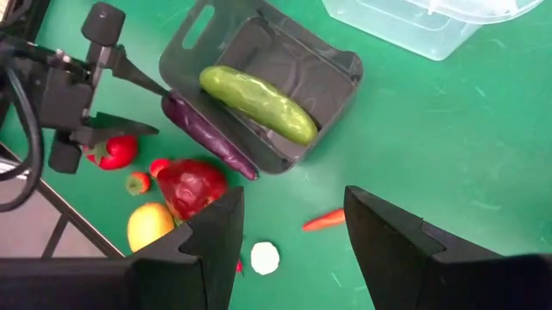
In the end effector's own frame, reaching the yellow lemon takes a move of 17.1cm left, 15.0cm down and 21.1cm forward.
